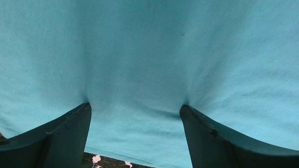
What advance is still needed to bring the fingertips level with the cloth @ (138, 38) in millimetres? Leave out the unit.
13
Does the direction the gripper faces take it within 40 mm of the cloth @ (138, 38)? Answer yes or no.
No
